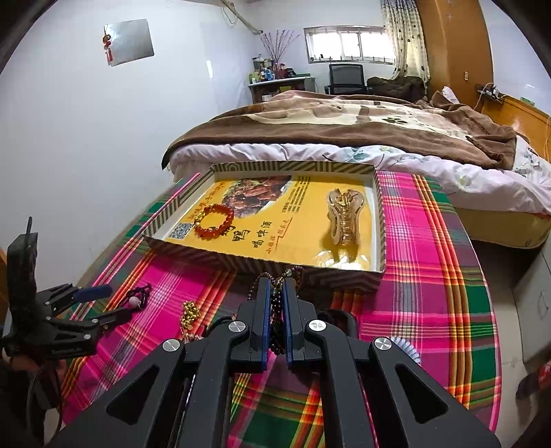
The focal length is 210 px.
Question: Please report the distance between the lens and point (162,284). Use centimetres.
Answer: 24.6 centimetres

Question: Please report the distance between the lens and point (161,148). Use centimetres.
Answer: 137.9 centimetres

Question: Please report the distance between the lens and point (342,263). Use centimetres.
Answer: 22.5 centimetres

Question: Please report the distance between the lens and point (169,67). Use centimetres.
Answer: 118.4 centimetres

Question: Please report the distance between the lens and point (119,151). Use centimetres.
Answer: 106.1 centimetres

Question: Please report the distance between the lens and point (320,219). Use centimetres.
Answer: 28.6 centimetres

